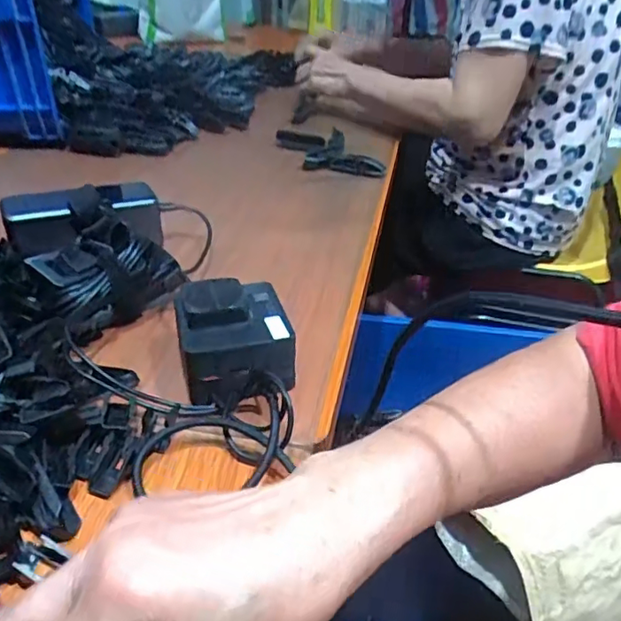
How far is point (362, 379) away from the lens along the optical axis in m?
1.062

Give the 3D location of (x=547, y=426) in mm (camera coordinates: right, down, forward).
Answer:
(122, 60, 290)

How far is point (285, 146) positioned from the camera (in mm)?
862

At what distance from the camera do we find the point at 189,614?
0.579ft

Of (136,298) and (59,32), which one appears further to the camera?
(59,32)

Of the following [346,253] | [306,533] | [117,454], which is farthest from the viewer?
[346,253]

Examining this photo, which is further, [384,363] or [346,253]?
[384,363]

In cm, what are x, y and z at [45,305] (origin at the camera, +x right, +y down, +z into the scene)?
(-19.2, -0.3, 43.2)

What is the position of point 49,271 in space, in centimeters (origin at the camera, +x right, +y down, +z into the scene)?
(-18.7, -2.7, 42.9)

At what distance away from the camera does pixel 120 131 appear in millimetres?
818

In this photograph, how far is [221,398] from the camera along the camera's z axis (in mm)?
390

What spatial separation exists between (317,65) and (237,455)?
2.620 ft

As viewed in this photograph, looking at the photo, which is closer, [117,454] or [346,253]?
[117,454]

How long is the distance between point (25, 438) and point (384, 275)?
0.790 m

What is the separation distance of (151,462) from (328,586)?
17.7 centimetres

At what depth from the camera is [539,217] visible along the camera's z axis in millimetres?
927

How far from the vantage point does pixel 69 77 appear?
91.0cm

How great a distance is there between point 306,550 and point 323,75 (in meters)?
0.900

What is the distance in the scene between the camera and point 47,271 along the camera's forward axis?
0.428m

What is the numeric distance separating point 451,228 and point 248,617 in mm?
846

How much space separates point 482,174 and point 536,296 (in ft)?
0.761

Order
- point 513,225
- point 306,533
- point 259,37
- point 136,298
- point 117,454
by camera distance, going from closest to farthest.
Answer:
point 306,533 → point 117,454 → point 136,298 → point 513,225 → point 259,37

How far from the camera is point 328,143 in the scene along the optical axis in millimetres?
848
